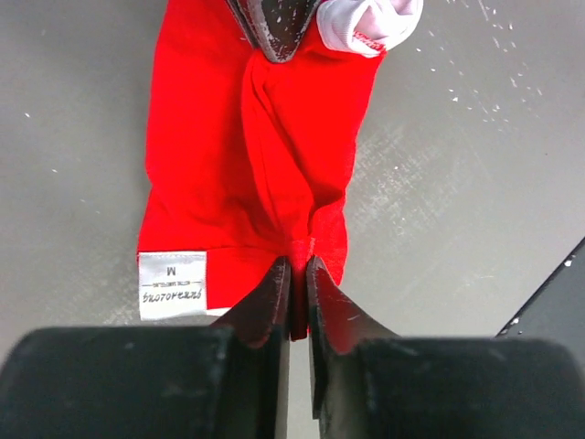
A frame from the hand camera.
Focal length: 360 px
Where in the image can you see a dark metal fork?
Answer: Dark metal fork not found
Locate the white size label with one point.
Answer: (171, 283)
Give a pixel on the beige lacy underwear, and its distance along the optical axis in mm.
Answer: Not in view
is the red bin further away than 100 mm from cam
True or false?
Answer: No red bin in view
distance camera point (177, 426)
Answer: 29 mm
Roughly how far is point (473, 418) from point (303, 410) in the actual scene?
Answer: 208 mm
